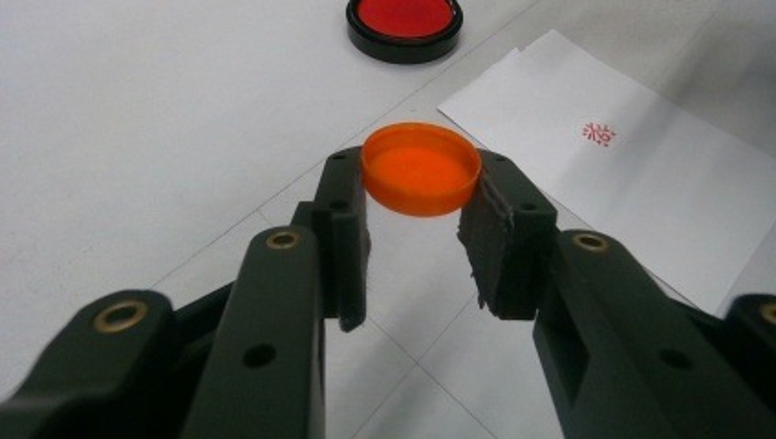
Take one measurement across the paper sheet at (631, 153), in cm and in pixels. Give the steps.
True span ≈ 15.2 cm
Endpoints: (505, 59), (755, 247)
Apparent span = √((755 - 505)² + (247 - 59)²) = 313 px
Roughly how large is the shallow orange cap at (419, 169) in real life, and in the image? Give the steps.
True span ≈ 2.6 cm
Endpoints: (363, 169), (480, 169)
Apparent span = 480 - 363 = 117 px
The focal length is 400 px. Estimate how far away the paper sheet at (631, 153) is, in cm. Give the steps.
Depth = focal length · true span / apparent span = 400 · 15.2 / 313 = 19.4 cm
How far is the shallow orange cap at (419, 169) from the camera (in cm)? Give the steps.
Depth = focal length · true span / apparent span = 400 · 2.6 / 117 = 8.9 cm
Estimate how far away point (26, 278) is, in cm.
15.1
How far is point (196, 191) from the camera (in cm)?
17.5
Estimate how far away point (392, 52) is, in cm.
22.0
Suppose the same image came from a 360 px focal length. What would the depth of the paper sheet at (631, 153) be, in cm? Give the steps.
Depth = focal length · true span / apparent span = 360 · 15.2 / 313 = 17.5 cm
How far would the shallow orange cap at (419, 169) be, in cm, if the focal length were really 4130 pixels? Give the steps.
Depth = focal length · true span / apparent span = 4130 · 2.6 / 117 = 91.8 cm
